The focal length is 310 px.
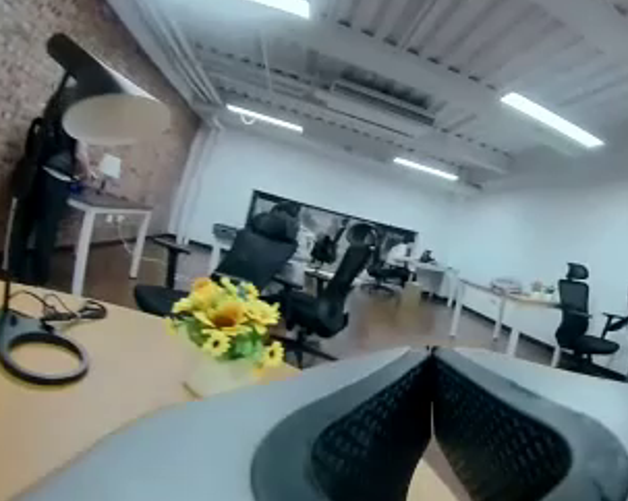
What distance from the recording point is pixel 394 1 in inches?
79.21

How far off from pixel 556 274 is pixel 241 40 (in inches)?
196.65

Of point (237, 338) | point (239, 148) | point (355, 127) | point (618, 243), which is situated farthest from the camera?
point (239, 148)

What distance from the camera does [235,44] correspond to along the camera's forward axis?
366.9cm

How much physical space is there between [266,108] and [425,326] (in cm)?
405.7

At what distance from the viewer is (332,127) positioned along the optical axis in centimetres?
495.2

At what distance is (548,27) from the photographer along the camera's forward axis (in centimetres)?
153.9

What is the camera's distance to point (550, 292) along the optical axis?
2596 millimetres

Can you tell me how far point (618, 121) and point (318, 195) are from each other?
181.13 inches

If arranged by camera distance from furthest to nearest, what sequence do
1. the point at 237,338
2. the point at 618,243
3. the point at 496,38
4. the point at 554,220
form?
the point at 554,220 > the point at 618,243 > the point at 496,38 > the point at 237,338

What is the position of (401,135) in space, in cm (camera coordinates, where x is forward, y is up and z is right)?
(456.3, 179.6, 129.1)

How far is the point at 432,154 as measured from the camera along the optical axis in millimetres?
4646

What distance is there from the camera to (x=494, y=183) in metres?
4.731

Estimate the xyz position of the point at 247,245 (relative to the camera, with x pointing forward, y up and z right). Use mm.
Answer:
(2143, 29, -427)

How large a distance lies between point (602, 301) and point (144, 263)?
17.189 feet

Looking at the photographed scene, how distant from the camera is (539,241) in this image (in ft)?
11.590

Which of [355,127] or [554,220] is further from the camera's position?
[355,127]

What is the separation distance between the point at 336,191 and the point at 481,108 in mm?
2965

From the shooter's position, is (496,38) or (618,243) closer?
(496,38)

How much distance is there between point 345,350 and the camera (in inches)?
110.24

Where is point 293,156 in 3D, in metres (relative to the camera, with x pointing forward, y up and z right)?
(5.346, 1.574, -0.400)

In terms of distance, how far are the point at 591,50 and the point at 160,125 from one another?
2.970m
